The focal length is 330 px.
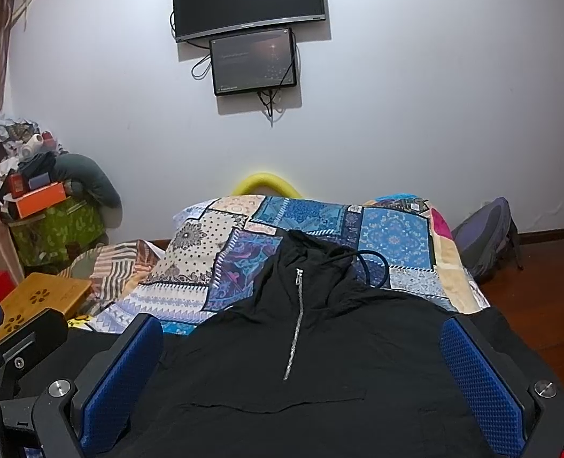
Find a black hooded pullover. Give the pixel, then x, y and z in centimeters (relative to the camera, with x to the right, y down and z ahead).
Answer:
(309, 417), at (2.9, 21.0, 32.4)

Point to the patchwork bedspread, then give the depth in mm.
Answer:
(256,247), 817 mm

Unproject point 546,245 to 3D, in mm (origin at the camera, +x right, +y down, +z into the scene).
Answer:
(1678, 107, 1598)

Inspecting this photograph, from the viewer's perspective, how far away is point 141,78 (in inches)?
58.81

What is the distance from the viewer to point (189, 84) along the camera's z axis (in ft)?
4.92

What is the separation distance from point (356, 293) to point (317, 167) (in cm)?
119.3

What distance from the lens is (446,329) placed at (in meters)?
0.10

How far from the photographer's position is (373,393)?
336mm

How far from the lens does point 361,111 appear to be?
58.72 inches

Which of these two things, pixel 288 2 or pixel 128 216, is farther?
pixel 128 216

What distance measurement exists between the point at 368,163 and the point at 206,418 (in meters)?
1.46

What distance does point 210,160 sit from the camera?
5.399 feet

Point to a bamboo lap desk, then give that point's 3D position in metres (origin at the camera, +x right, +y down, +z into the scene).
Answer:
[42,300], at (-0.721, 0.214, 0.780)

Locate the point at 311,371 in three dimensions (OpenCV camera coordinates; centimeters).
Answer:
(3.8, 19.3, 41.5)

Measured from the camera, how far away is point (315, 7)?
1256 mm

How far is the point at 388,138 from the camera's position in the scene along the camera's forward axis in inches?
60.28

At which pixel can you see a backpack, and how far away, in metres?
(485,235), 1.367 metres

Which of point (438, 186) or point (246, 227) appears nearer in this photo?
point (246, 227)

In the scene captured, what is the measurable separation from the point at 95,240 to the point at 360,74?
66.75 inches

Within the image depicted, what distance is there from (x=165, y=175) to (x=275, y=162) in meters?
0.60
